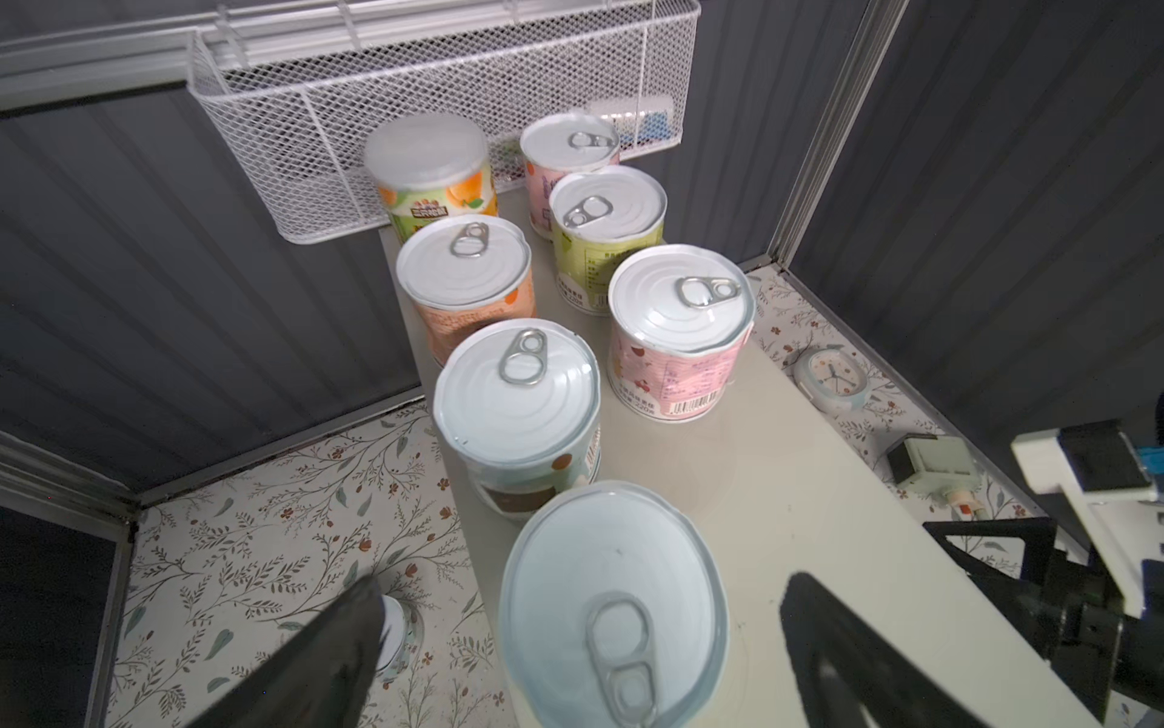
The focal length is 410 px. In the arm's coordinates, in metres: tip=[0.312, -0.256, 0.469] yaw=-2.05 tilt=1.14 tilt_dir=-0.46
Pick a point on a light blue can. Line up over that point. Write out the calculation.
Light blue can: at (516, 390)
Going straight down, the gripper lands at: (582, 633)
Error right in the picture ≈ -0.029 m
Error up in the picture ≈ 0.089 m
Picture right, in the arm's axes = (cos(yaw), sin(yaw)) = (cos(-2.05), sin(-2.05)) = (-0.461, -0.887)
Picture up, in the arm's axes = (-sin(yaw), cos(yaw)) = (0.887, -0.461)
Move = error right * picture right + error up * picture up = -0.029 * (-0.461, -0.887) + 0.089 * (0.887, -0.461) = (0.092, -0.015) m
Goal = tip + move = (0.312, -0.256) + (0.092, -0.015) = (0.404, -0.271) m
Distance to move = sqrt(0.092^2 + (-0.015)^2) = 0.093 m
Lined up before the move (within 0.02 m)? 0.093 >= 0.02, so no
